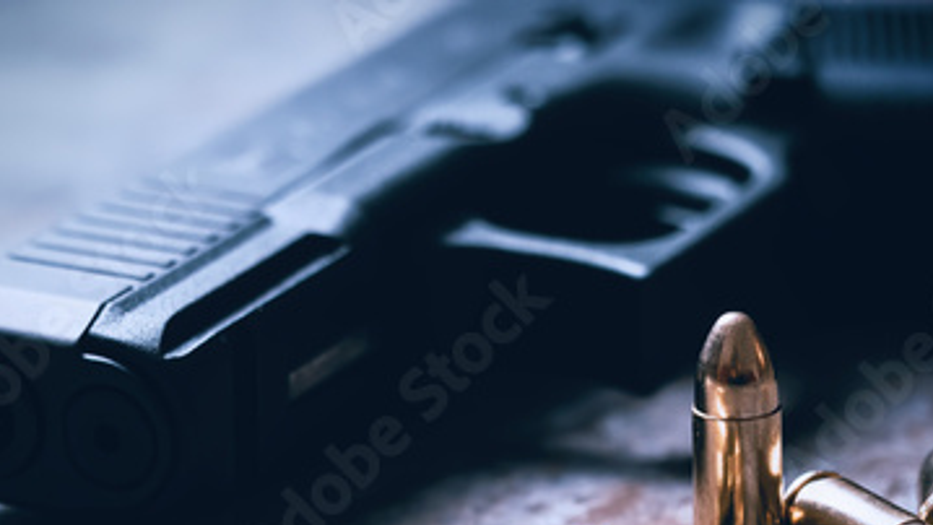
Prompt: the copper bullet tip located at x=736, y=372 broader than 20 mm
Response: no

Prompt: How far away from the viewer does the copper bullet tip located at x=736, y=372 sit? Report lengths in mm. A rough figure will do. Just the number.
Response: 243

